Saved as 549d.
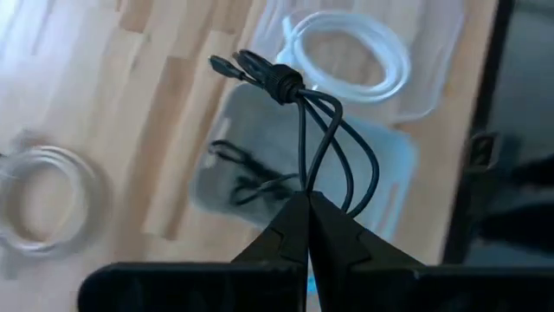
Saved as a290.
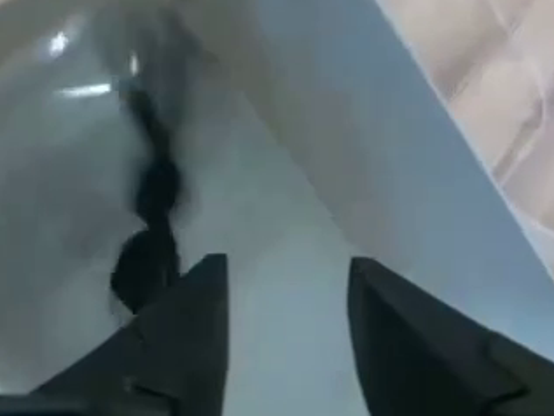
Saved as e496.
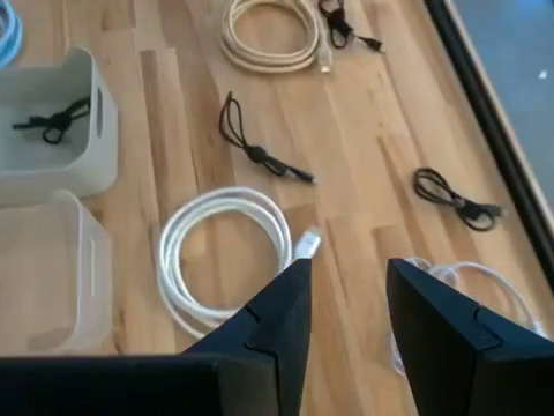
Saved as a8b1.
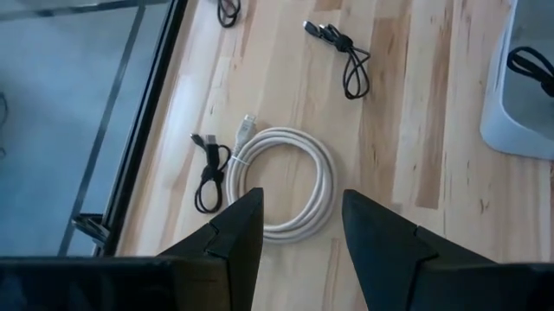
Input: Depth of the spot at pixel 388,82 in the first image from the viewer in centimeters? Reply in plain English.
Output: The photo places the spot at pixel 388,82 in the first image at a depth of 31.0 centimeters.
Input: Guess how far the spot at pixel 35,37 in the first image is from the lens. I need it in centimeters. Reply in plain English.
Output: The camera sees the spot at pixel 35,37 in the first image at a depth of 37.2 centimeters.
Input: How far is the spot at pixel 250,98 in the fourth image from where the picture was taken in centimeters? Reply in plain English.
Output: In camera coordinates, the spot at pixel 250,98 in the fourth image has a depth of 39.5 centimeters.
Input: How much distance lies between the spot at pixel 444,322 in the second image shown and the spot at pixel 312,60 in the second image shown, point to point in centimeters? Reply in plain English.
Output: The segment joining the spot at pixel 444,322 in the second image shown and the spot at pixel 312,60 in the second image shown has a length of 12.9 centimeters.
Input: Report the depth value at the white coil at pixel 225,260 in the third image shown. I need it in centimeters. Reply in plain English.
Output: The depth of the white coil at pixel 225,260 in the third image shown is 40.9 centimeters.
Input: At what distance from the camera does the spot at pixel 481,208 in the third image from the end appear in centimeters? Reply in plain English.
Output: From where the picture was taken, the spot at pixel 481,208 in the third image from the end is about 18.5 centimeters away.
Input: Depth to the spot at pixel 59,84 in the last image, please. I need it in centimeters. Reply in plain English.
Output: In camera coordinates, the spot at pixel 59,84 in the last image has a depth of 212.0 centimeters.
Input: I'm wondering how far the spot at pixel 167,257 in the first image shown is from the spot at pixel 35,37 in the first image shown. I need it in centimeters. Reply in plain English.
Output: The distance separating the spot at pixel 35,37 in the first image shown and the spot at pixel 167,257 in the first image shown is roughly 34.1 centimeters.
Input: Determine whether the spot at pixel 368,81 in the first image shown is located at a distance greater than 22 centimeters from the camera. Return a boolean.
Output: True
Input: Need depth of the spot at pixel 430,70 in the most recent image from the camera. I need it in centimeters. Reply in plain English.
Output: The spot at pixel 430,70 in the most recent image is at a depth of 32.0 centimeters.
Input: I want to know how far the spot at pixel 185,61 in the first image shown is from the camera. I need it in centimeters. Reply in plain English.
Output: Looking through the camera, the spot at pixel 185,61 in the first image shown is about 36.7 centimeters away.
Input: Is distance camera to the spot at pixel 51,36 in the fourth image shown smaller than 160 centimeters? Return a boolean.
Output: False
